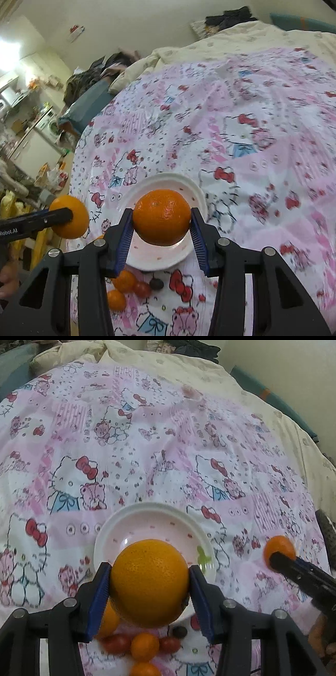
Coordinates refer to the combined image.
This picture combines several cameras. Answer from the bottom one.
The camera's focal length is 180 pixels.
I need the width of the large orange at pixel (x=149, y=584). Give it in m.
0.048 m
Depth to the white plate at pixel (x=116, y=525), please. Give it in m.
0.282 m
